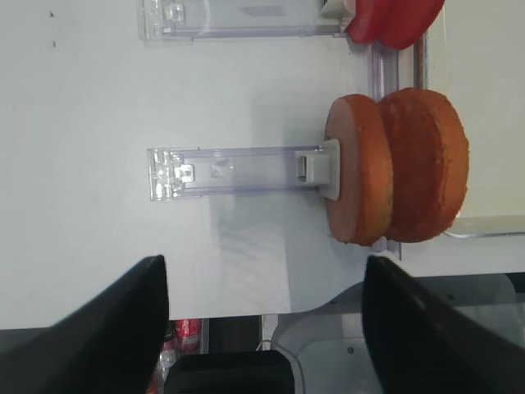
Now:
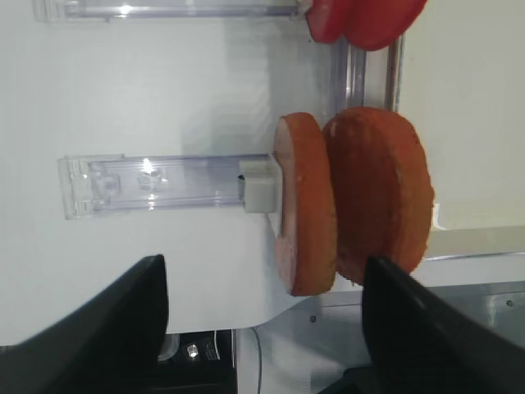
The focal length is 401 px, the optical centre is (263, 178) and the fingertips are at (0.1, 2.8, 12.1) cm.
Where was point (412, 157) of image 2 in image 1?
[447, 113]
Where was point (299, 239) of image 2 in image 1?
[362, 177]
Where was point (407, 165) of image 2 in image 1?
[444, 118]
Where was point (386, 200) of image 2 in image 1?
[429, 151]
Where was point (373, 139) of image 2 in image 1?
[413, 106]
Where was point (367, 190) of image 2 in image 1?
[410, 151]
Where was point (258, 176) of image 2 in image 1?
[316, 154]
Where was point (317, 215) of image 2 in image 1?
[377, 156]
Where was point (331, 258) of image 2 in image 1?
[389, 193]
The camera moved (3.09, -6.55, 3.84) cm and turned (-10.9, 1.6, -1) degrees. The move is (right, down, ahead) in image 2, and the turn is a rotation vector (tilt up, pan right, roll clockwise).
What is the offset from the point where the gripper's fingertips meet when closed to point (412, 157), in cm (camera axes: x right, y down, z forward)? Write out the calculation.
Same point in image 1: (447, 113)
Lens distortion: small
Without the rotation = (447, 113) rotated by (10.9, -1.6, 1) degrees = (444, 36)
Parallax in y = 36 - 157 = -121 px
Pixels from centre = 36 - 178 = -142 px
Depth = (focal length * move down - pixels from centre * move ahead) / parallax = (401 * (-6.55) - (-142) * 3.84) / (-121) = (-2626.55 - (-545.28)) / (-121) = -2081.27 / (-121) = 17.2 cm
Right of the camera = (x - centre x) * depth / focal length = (412 - 263) * 17.2 / 401 = 6.4 cm
Down from the camera = (y - centre y) * depth / focal length = (157 - 178) * 17.2 / 401 = -0.9 cm
Offset = (right, down, depth) - fingertips = (6.4, -0.9, 17.2) - (0.1, 2.8, 12.1) = (6.3, -3.7, 5.1) cm
Between the fingers? no
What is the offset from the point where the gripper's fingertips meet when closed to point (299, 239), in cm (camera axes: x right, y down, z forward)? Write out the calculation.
Same point in image 1: (362, 177)
Lens distortion: small
Without the rotation = (362, 177) rotated by (10.9, -1.6, 1) degrees = (353, 102)
Parallax in y = 102 - 239 = -137 px
Pixels from centre = 102 - 178 = -76 px
Depth = (focal length * move down - pixels from centre * move ahead) / parallax = (401 * (-6.55) - (-76) * 3.84) / (-137) = (-2626.55 - (-291.84)) / (-137) = -2334.71 / (-137) = 17.0 cm
Right of the camera = (x - centre x) * depth / focal length = (299 - 263) * 17.0 / 401 = 1.5 cm
Down from the camera = (y - centre y) * depth / focal length = (239 - 178) * 17.0 / 401 = 2.6 cm
Offset = (right, down, depth) - fingertips = (1.5, 2.6, 17.0) - (0.1, 2.8, 12.1) = (1.4, -0.2, 4.9) cm
Between the fingers? no
